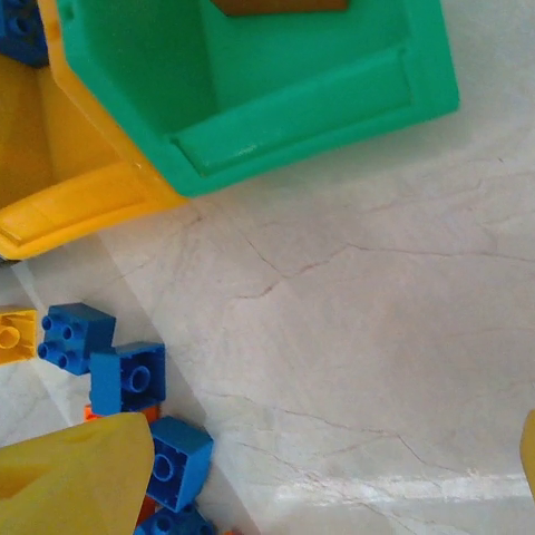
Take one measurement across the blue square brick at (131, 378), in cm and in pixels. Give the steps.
Actual span ~ 3.6 cm
Edges: (91, 378), (165, 378)
Apparent span = 165 - 91 = 74 px
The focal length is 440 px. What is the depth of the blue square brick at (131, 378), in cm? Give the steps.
Depth = focal length * actual span / apparent span = 440 * 3.6 / 74 = 21.4 cm
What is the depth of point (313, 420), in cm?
20.6
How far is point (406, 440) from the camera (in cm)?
18.9
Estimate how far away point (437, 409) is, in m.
0.184
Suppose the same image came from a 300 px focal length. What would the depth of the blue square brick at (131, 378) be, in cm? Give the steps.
Depth = focal length * actual span / apparent span = 300 * 3.6 / 74 = 14.6 cm
